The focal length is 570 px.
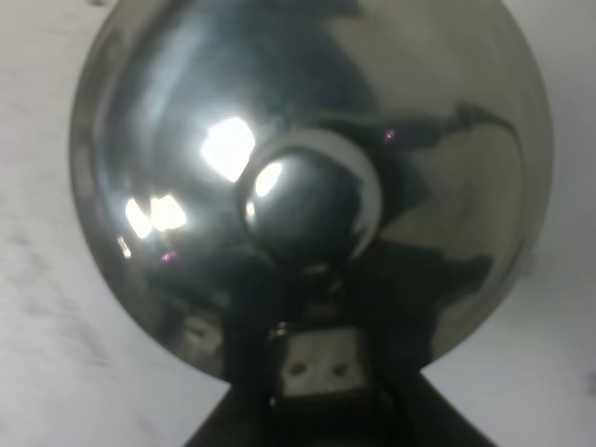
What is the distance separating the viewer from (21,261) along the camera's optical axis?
26.5 cm

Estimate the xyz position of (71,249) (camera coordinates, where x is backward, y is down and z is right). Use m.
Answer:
(-0.266, 0.011, -0.107)

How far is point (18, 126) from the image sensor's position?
0.863 feet

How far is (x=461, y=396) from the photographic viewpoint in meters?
0.284

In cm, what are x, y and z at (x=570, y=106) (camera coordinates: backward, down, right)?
(-28.4, -5.9, 13.4)

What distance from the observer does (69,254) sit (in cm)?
26.6

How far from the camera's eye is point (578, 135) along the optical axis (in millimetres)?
285

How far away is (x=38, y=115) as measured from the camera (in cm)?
26.4

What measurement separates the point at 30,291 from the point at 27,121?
0.258ft

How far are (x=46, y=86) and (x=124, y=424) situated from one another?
161 millimetres

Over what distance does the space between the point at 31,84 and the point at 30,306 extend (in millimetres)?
103

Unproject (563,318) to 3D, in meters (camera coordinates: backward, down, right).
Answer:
(-0.288, 0.047, 0.132)

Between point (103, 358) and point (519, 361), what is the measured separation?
0.202 metres

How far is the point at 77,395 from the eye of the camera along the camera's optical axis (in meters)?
0.267

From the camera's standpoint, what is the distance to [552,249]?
0.286 meters

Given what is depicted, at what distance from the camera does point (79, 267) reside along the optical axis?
0.267m

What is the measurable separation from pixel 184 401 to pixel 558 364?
7.32 inches

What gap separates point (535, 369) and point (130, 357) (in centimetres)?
19.8
